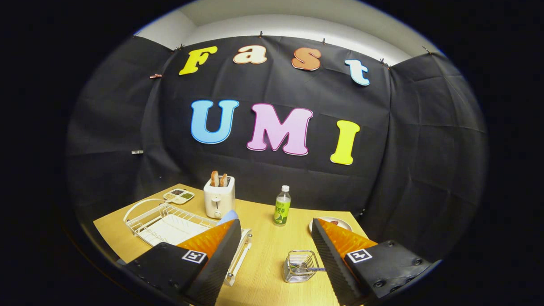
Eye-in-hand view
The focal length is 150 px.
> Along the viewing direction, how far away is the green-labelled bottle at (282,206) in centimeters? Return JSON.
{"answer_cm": 52.5}
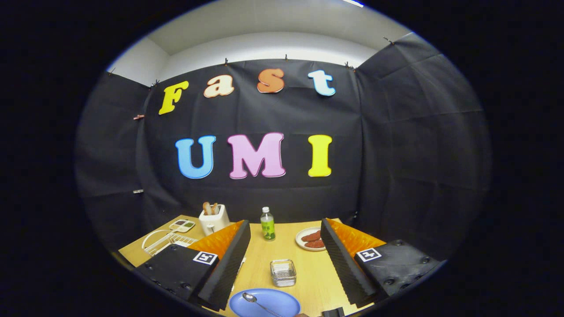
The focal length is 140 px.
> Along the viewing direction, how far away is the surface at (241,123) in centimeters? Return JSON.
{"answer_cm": 82.8}
